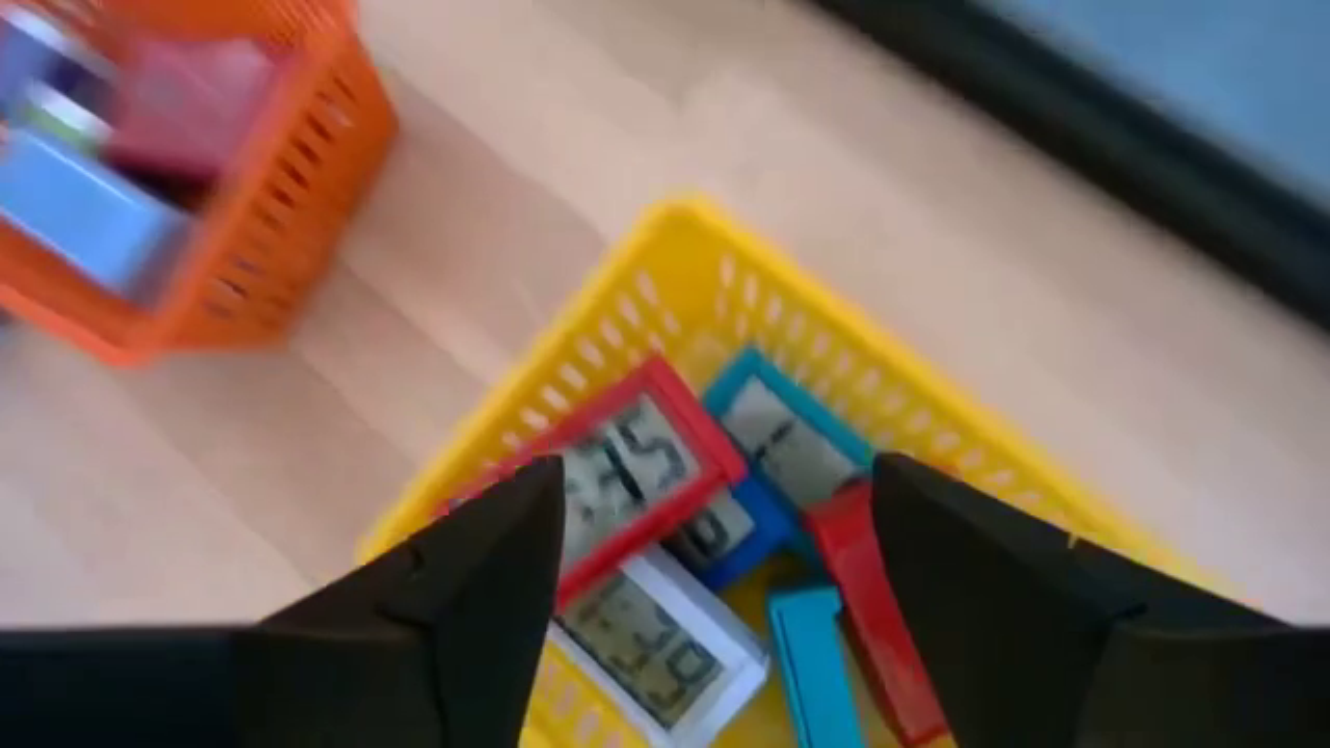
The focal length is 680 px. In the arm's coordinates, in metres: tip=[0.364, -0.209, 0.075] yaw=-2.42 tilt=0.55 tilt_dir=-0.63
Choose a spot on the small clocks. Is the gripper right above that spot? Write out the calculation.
Small clocks: pixel (647, 468)
Spot straight below the gripper: (734, 486)
Gap right in the image ~ -0.020 m
Gap up in the image ~ 0.004 m
Image right, in the arm's axes = (cos(yaw), sin(yaw)) = (cos(-2.42), sin(-2.42)) = (-0.751, -0.661)
Image up, in the arm's axes = (-sin(yaw), cos(yaw)) = (0.661, -0.751)
Move = gap right * image right + gap up * image up = -0.020 * (-0.751, -0.661) + 0.004 * (0.661, -0.751) = (0.018, 0.010) m
New position = tip + move = (0.364, -0.209) + (0.018, 0.010) = (0.382, -0.199) m
Length of the move = sqrt(0.018**2 + 0.010**2) = 0.021 m
Lined up (within 0.02 m)? 0.021 >= 0.02, so no
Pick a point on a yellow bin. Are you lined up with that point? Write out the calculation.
Yellow bin: pixel (686, 258)
Spot straight below the gripper: (734, 486)
Gap right in the image ~ -0.011 m
Gap up in the image ~ 0.055 m
Image right, in the arm's axes = (cos(yaw), sin(yaw)) = (cos(-2.42), sin(-2.42)) = (-0.751, -0.661)
Image up, in the arm's axes = (-sin(yaw), cos(yaw)) = (0.661, -0.751)
Move = gap right * image right + gap up * image up = -0.011 * (-0.751, -0.661) + 0.055 * (0.661, -0.751) = (0.045, -0.034) m
New position = tip + move = (0.364, -0.209) + (0.045, -0.034) = (0.409, -0.243) m
Length of the move = sqrt(0.045**2 + (-0.034)**2) = 0.056 m
Lined up (within 0.02 m)? 0.056 >= 0.02, so no
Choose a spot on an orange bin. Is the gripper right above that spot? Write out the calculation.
Orange bin: pixel (198, 175)
Spot straight below the gripper: (734, 486)
Gap right in the image ~ -0.161 m
Gap up in the image ~ 0.094 m
Image right, in the arm's axes = (cos(yaw), sin(yaw)) = (cos(-2.42), sin(-2.42)) = (-0.751, -0.661)
Image up, in the arm's axes = (-sin(yaw), cos(yaw)) = (0.661, -0.751)
Move = gap right * image right + gap up * image up = -0.161 * (-0.751, -0.661) + 0.094 * (0.661, -0.751) = (0.183, 0.036) m
New position = tip + move = (0.364, -0.209) + (0.183, 0.036) = (0.547, -0.173) m
Length of the move = sqrt(0.183**2 + 0.036**2) = 0.187 m
Lined up (within 0.02 m)? 0.187 >= 0.02, so no
